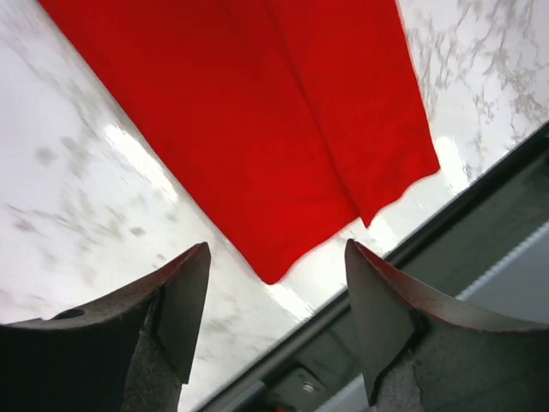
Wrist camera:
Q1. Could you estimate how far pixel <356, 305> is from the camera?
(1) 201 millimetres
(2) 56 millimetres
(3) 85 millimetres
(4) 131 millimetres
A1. 4

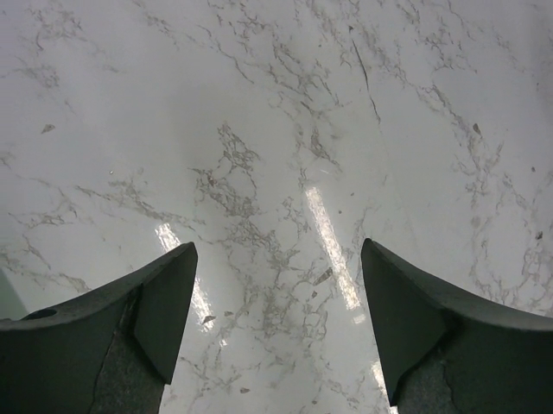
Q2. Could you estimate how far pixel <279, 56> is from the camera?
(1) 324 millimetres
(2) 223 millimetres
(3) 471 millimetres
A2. 1

